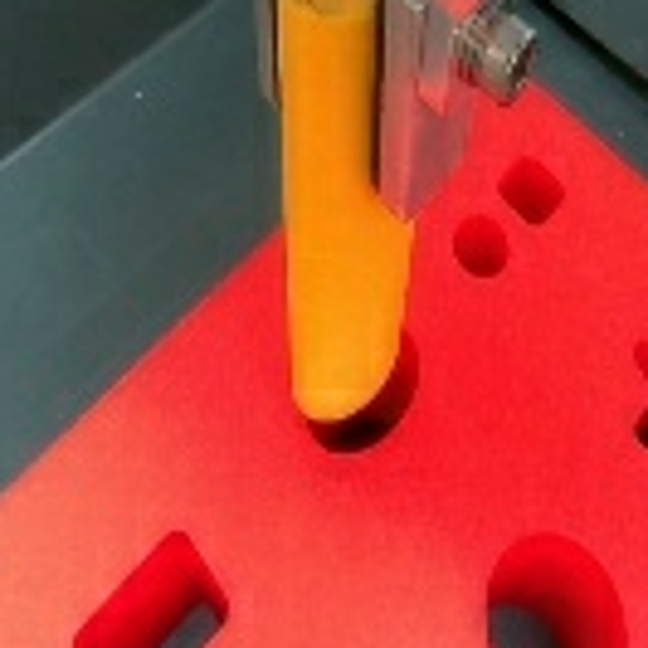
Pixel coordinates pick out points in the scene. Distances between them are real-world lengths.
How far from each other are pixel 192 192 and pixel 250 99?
4.5 cm

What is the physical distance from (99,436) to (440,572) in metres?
0.097

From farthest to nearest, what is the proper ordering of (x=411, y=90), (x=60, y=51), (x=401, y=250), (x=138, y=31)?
1. (x=138, y=31)
2. (x=60, y=51)
3. (x=401, y=250)
4. (x=411, y=90)

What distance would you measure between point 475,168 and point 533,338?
2.01 inches

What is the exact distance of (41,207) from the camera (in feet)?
1.010

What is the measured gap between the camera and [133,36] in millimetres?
335

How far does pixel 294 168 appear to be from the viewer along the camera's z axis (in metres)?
0.144

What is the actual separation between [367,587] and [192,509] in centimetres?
4.9

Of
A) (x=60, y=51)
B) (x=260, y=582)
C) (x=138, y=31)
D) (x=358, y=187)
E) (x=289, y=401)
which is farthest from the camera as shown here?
(x=138, y=31)

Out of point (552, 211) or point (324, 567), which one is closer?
point (324, 567)

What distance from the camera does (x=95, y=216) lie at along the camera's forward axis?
306 millimetres

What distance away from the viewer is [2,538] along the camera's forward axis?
0.202 metres

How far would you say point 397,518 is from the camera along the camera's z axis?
0.204 meters

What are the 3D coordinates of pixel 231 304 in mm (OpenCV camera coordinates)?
(-28, -5, 231)

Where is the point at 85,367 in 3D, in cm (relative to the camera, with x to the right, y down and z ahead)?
(-8.7, 1.2, 27.8)

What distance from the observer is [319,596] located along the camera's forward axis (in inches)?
7.72

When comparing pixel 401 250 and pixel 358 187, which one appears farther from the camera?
pixel 401 250

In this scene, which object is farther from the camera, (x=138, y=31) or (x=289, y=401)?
(x=138, y=31)

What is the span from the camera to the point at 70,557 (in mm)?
200

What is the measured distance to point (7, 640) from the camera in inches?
7.55

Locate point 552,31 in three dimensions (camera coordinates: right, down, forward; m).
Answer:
(0.106, -0.102, 0.348)

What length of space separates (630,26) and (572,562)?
0.199m

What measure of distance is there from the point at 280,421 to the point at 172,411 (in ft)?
0.100
